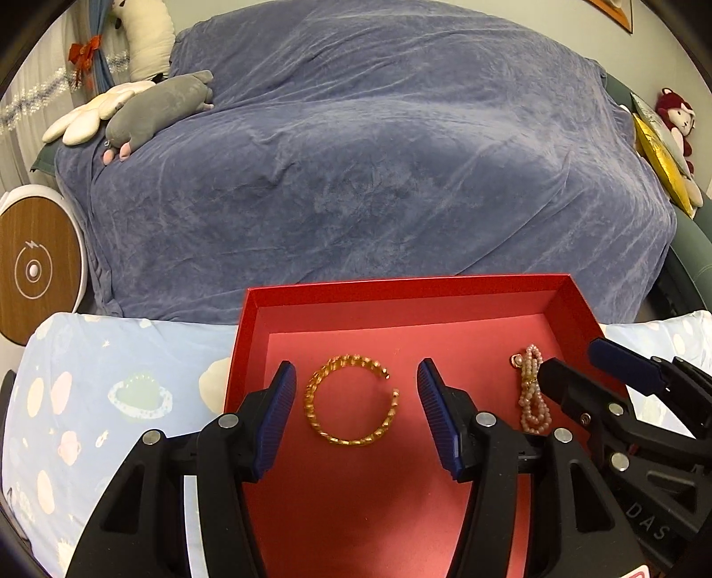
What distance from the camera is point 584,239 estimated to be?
55.7 cm

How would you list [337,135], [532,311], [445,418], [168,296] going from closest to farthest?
[445,418] < [532,311] < [337,135] < [168,296]

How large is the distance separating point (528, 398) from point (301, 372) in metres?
0.16

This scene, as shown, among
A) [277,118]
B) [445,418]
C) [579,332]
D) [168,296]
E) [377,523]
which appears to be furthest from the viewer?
[168,296]

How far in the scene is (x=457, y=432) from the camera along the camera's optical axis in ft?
0.24

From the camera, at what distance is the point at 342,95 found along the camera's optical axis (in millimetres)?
678

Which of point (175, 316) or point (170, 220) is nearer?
point (170, 220)

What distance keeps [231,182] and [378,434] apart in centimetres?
60.3

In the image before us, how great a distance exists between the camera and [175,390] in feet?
0.54

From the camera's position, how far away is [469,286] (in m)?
0.18

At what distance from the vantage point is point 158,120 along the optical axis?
553 millimetres

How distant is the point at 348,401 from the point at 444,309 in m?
0.09

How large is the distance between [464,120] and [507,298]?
60.0 cm

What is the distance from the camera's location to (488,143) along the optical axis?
0.50 m

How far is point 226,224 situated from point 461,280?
0.61 meters

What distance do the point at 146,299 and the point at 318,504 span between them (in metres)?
0.92

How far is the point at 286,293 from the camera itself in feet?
0.56

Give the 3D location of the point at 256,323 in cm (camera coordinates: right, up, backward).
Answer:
(-6.6, -1.6, -17.1)

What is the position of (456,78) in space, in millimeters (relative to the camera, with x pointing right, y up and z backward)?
(323, 724, -643)

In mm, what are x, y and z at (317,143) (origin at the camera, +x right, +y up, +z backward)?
(-85, 325, -507)

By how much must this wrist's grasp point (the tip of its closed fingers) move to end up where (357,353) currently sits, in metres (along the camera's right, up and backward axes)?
(0.000, -0.002, -0.058)

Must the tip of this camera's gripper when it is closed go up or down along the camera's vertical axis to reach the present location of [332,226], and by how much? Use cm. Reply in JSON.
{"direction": "up", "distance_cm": 20.1}

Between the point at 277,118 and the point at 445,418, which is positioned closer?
the point at 445,418

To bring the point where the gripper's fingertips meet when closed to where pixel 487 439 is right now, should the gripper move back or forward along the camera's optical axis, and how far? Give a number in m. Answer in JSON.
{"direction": "back", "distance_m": 0.063}

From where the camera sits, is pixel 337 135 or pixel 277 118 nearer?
pixel 337 135

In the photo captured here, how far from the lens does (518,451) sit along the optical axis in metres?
0.06

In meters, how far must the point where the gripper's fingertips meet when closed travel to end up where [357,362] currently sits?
0.05
